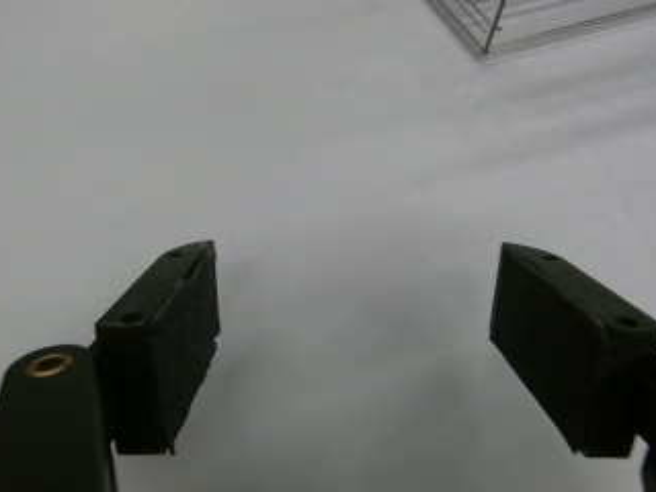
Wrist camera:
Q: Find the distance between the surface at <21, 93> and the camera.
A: 165 millimetres
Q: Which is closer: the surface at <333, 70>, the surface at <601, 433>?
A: The surface at <601, 433>
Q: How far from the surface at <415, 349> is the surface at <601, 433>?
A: 55 millimetres
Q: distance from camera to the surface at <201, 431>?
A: 109 millimetres
